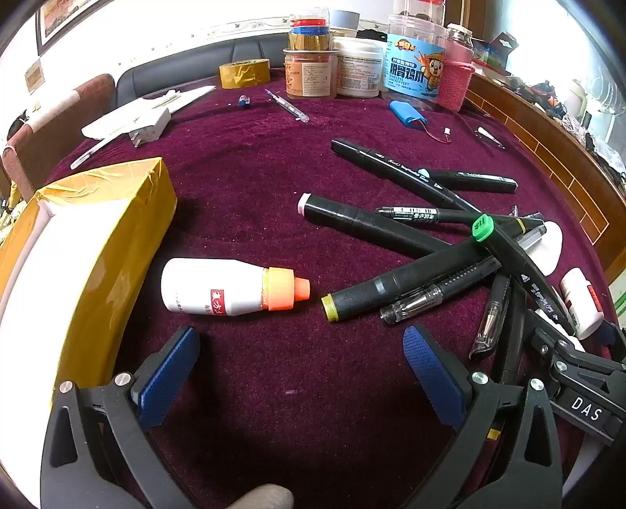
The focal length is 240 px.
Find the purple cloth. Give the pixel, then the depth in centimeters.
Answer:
[274,165], 19.6 centimeters

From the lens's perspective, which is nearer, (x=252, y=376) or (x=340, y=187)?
(x=252, y=376)

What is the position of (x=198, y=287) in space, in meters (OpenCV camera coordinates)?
(-0.045, 0.013, 0.098)

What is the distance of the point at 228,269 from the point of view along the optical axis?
104 millimetres

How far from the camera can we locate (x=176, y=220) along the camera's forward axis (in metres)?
0.159

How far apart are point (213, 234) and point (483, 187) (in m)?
0.243

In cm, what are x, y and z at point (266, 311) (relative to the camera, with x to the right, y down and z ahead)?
(-1.8, 2.7, 11.9)

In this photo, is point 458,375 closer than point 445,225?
Yes

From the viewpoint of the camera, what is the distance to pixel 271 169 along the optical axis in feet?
0.632

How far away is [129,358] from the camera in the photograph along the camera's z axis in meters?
0.099

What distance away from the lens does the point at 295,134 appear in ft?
0.761

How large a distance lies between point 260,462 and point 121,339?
0.318 ft

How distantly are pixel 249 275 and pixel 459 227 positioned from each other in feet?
0.503

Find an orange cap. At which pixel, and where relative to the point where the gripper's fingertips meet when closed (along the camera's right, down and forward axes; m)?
(281, 289), offset (-0.008, -0.021, -0.024)

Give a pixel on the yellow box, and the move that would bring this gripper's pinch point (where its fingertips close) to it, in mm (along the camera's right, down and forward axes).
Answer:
(129, 235), offset (-95, -47, -21)

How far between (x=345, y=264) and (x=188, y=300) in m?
0.085

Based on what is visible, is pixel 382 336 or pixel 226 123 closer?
pixel 382 336

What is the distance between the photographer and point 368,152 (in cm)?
18.3

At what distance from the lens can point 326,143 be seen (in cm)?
22.0

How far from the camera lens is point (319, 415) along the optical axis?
3.49 inches
